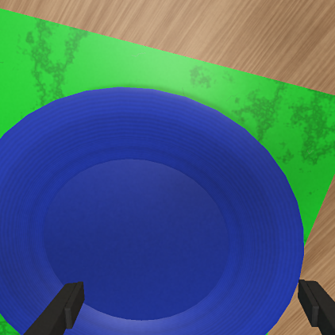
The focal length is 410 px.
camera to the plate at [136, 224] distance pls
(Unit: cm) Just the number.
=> 26.6
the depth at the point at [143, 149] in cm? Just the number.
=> 24.4
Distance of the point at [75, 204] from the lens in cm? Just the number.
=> 26.4
